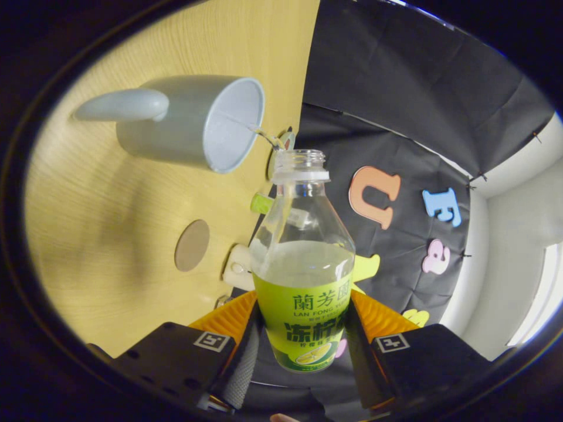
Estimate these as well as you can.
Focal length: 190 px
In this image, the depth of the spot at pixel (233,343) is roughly 6.7 cm.
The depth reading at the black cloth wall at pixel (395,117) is 78.5 cm.
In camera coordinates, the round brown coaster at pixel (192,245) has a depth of 31.1 cm.
